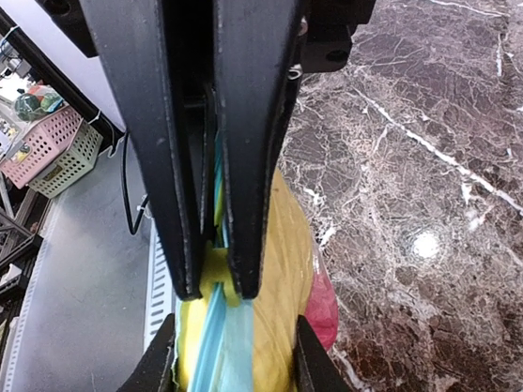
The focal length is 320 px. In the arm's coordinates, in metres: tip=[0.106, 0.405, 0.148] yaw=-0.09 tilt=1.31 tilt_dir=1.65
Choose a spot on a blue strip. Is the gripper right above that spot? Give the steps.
Blue strip: at (226, 346)
Where the gripper would land: (349, 375)
Error right in the image: about 0.014 m, after correcting for the viewing angle (in raw pixels, the point is left of the landing spot)
Error up in the image: about -0.014 m, after correcting for the viewing angle (in raw pixels, the point is above the landing spot)
Image right, in the arm's axes = (cos(yaw), sin(yaw)) = (cos(-0.09), sin(-0.09)) = (0.996, -0.090)
Image up, in the arm's axes = (-sin(yaw), cos(yaw)) = (0.090, 0.996)
Move = error right * image right + error up * image up = 0.014 * (0.996, -0.090) + (-0.014) * (0.090, 0.996) = (0.013, -0.015) m
Goal = tip + move = (0.106, 0.405) + (0.013, -0.015) = (0.119, 0.390) m
Length of the move = sqrt(0.013^2 + (-0.015)^2) = 0.01985 m
Lined up (within 0.02 m)? 0.01985 < 0.02, so yes
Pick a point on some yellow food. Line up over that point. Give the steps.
Yellow food: at (272, 280)
Where the gripper would land: (349, 375)
Error right in the image: about 0.021 m, after correcting for the viewing angle (in raw pixels, the point is left of the landing spot)
Error up in the image: about 0.006 m
Image right, in the arm's axes = (cos(yaw), sin(yaw)) = (cos(-0.09), sin(-0.09)) = (0.996, -0.090)
Image up, in the arm's axes = (-sin(yaw), cos(yaw)) = (0.090, 0.996)
Move = error right * image right + error up * image up = 0.021 * (0.996, -0.090) + 0.006 * (0.090, 0.996) = (0.021, 0.004) m
Goal = tip + move = (0.106, 0.405) + (0.021, 0.004) = (0.127, 0.409) m
Length of the move = sqrt(0.021^2 + 0.004^2) = 0.021 m
Lined up already (within 0.02 m)? 0.021 >= 0.02, so no
